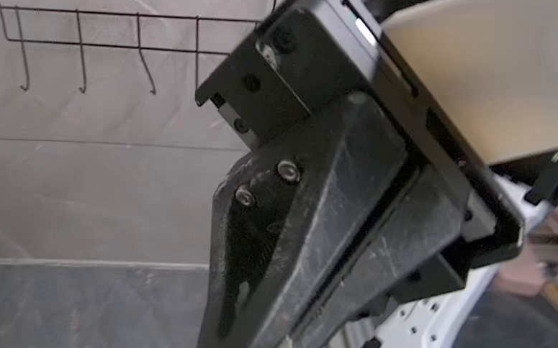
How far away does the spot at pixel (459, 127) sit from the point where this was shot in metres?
0.151
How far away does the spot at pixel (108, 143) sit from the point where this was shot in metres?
0.696
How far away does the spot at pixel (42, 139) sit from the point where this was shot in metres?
0.678
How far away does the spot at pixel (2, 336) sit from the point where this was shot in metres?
0.614
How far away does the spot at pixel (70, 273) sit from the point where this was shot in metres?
0.724
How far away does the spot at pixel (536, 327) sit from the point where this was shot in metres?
0.772
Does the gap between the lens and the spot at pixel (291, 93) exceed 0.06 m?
Yes
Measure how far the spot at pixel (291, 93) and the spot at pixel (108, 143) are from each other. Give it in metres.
0.612
